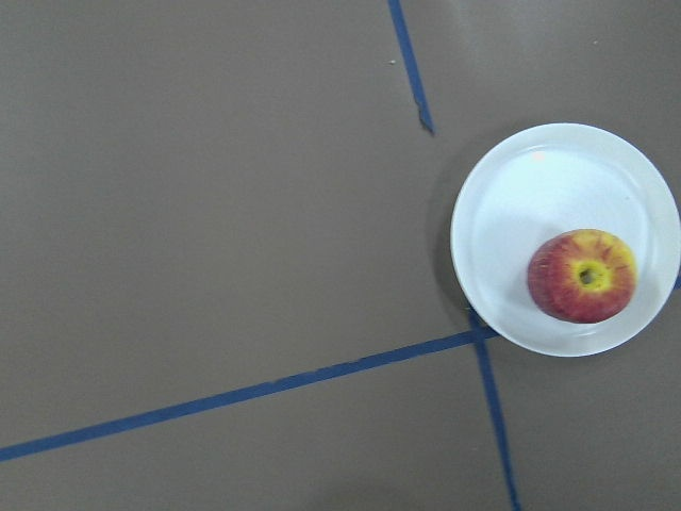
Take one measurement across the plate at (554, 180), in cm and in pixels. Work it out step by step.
True span ≈ 18.6 cm
Opposite edges: (566, 124), (566, 356)
Span in the image = 356 - 124 = 232 px
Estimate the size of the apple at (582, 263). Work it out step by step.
True span ≈ 7.2 cm
Opposite edges: (582, 229), (582, 323)
Span in the image = 323 - 229 = 94 px
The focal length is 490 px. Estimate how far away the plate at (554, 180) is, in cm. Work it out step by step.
Distance from the camera = focal length · true span / span in the image = 490 · 18.6 / 232 = 39.3 cm
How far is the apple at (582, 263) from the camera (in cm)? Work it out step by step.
Distance from the camera = focal length · true span / span in the image = 490 · 7.2 / 94 = 37.5 cm
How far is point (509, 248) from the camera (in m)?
0.40
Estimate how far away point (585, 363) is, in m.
0.40
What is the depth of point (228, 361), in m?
0.39
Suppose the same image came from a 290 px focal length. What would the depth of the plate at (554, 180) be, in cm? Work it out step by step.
Distance from the camera = focal length · true span / span in the image = 290 · 18.6 / 232 = 23.2 cm
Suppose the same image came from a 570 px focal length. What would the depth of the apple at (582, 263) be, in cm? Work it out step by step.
Distance from the camera = focal length · true span / span in the image = 570 · 7.2 / 94 = 43.7 cm
